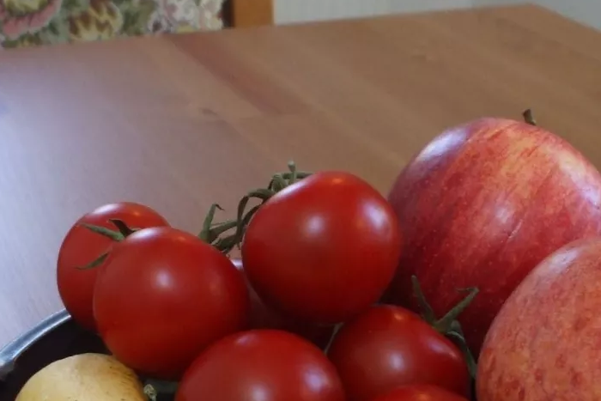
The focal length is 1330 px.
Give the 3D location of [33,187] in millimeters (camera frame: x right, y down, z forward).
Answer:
(-185, -9, 906)

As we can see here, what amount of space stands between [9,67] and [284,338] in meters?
0.71

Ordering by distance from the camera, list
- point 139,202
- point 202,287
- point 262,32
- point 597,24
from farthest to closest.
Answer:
point 597,24 → point 262,32 → point 139,202 → point 202,287

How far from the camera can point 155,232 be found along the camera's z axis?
1.80 feet

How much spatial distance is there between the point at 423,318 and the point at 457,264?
4cm

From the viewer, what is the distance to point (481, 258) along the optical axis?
0.61 m

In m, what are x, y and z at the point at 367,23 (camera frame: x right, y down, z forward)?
(0.06, -0.17, 1.28)

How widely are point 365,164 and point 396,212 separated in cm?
30

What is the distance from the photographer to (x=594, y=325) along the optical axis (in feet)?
1.63

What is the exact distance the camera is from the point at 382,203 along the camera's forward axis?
22.1 inches

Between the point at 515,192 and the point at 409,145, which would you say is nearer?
the point at 515,192

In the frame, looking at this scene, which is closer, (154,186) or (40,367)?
(40,367)

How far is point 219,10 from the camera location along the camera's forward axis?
1.39 m

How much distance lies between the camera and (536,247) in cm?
61

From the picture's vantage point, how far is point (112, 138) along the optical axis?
1.00 metres

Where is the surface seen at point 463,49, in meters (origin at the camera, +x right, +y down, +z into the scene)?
(0.15, -0.14, 1.21)

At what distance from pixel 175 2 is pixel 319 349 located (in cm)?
86

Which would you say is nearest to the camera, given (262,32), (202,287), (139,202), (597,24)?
(202,287)

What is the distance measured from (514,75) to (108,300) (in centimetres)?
67

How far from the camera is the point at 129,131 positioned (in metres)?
1.01

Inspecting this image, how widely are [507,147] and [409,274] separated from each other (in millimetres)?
75

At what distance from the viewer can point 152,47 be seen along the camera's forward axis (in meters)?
1.21

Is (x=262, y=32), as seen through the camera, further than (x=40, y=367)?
Yes
